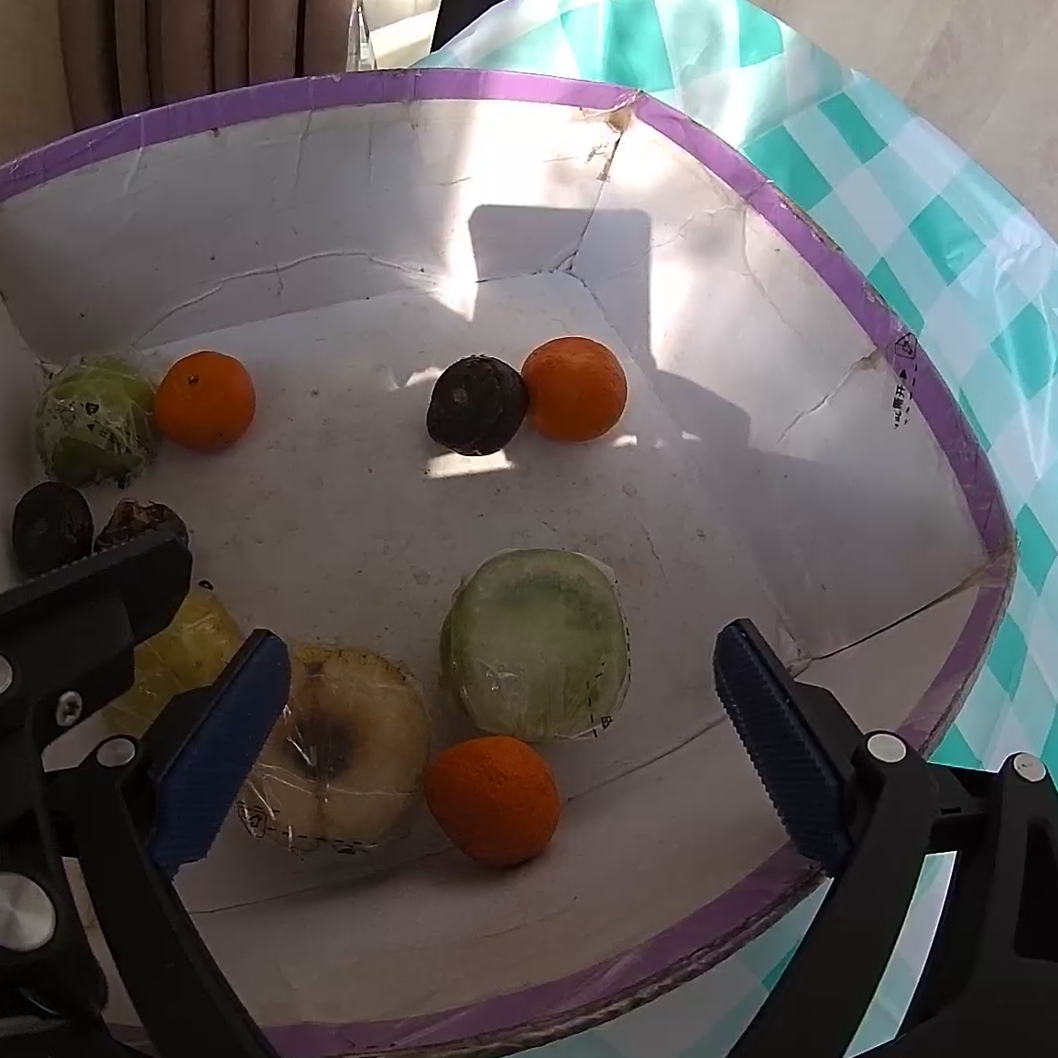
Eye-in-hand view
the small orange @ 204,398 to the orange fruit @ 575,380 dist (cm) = 14.3
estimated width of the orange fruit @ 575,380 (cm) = 3.9
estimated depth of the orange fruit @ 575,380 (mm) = 216
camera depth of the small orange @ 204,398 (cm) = 18.8
